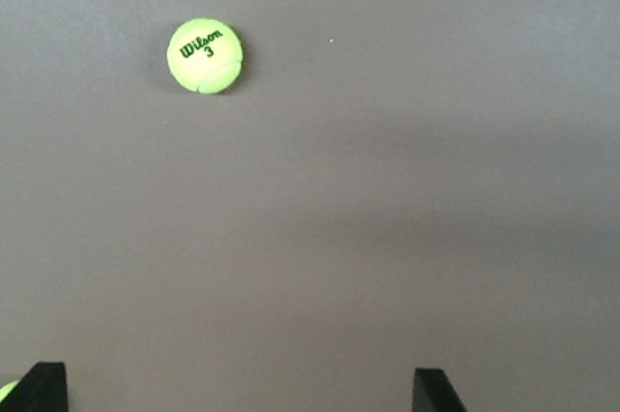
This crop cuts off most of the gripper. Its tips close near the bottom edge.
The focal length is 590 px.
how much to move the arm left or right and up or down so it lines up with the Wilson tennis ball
0.056 m to the left, 0.139 m up
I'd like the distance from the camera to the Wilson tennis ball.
Approx. 0.520 m
